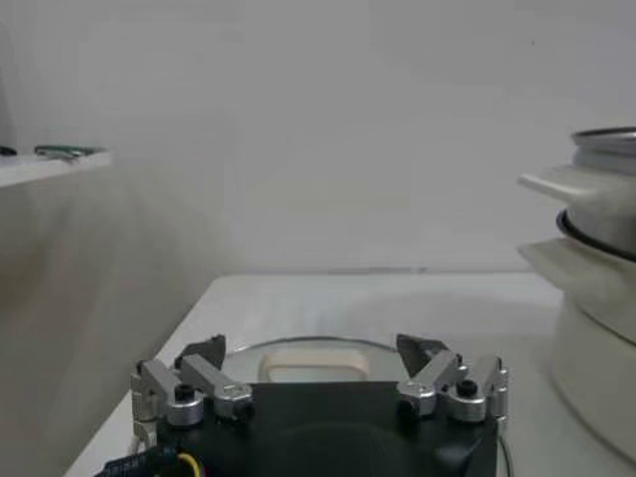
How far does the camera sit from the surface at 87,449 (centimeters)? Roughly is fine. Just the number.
33
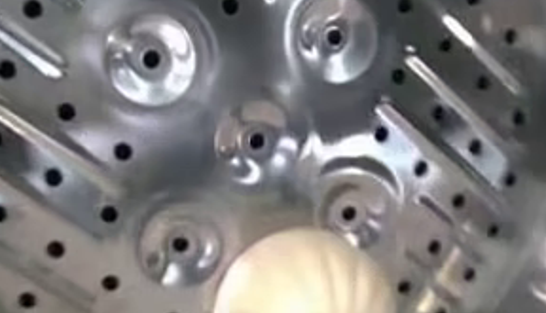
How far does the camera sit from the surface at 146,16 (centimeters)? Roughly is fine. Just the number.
23
